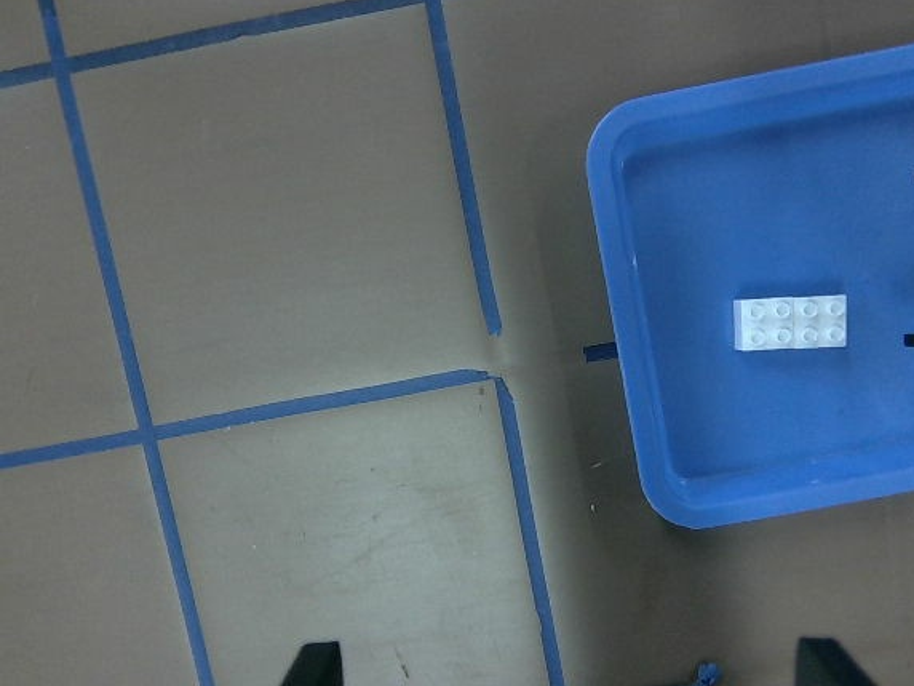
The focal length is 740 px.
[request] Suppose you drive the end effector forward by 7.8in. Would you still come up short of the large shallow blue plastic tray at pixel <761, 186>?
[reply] yes
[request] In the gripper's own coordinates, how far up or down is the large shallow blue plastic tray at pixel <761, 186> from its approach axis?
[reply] 5.7in up
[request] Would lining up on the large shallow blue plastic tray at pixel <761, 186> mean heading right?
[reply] yes
